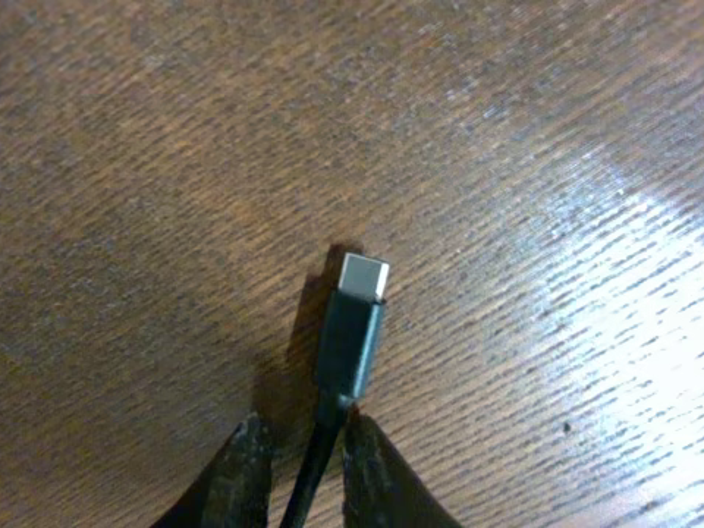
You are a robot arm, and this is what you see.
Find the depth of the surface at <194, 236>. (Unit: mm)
85 millimeters
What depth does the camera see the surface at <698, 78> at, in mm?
85 millimeters
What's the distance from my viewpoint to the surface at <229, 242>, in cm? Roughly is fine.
9 centimeters
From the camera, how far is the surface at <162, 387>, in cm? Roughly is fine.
9 centimeters
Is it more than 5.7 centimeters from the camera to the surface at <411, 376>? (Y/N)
Y
